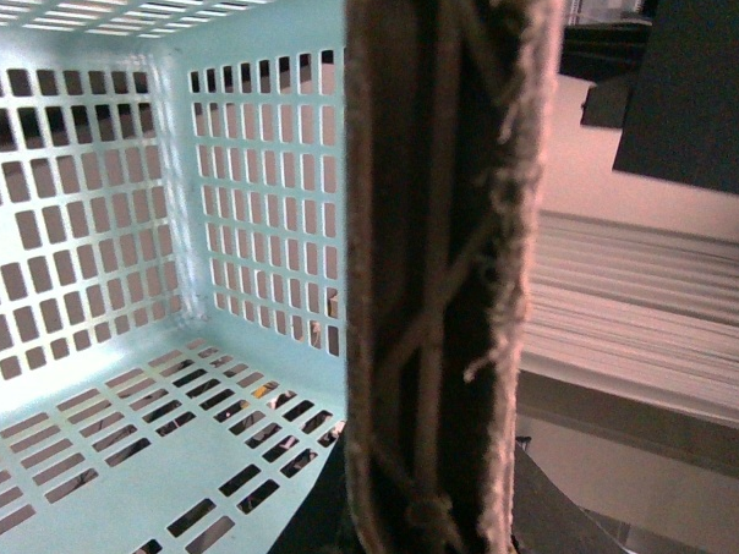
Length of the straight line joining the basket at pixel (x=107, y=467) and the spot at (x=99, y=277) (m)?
0.111m.

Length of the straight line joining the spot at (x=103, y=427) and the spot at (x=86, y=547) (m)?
0.077m.

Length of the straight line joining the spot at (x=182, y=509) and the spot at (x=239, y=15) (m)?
0.258m.

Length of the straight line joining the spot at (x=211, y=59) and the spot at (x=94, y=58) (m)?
0.064m.

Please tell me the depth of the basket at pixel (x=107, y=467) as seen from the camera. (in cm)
25.9cm.

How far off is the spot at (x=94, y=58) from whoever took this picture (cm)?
27.3cm.

